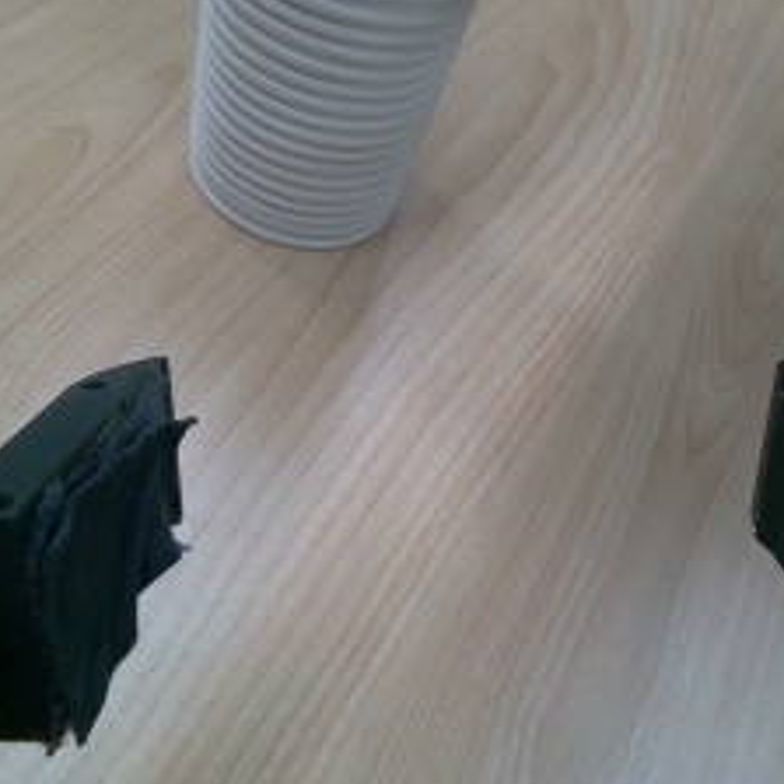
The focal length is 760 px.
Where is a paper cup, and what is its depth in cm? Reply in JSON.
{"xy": [327, 47], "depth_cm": 18.7}
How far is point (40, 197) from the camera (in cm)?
22.8
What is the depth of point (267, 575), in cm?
18.8
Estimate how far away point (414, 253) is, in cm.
25.7
